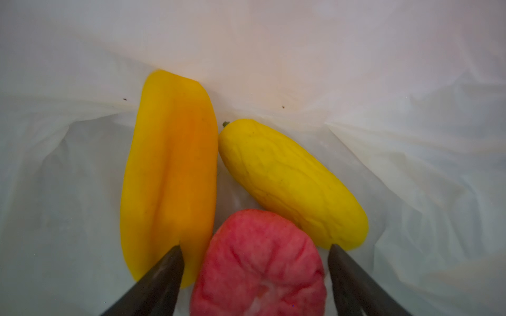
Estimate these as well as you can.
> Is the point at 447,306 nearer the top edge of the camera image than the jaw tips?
No.
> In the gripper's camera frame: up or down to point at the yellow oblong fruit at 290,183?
Camera frame says up.
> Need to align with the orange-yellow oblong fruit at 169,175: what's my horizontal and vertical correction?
The offset is 46mm left and 33mm up.
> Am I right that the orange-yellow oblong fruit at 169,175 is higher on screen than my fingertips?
Yes.
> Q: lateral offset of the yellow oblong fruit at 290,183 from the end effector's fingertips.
Should be 25mm right.
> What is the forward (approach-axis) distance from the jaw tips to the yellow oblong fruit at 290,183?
It's 32mm.
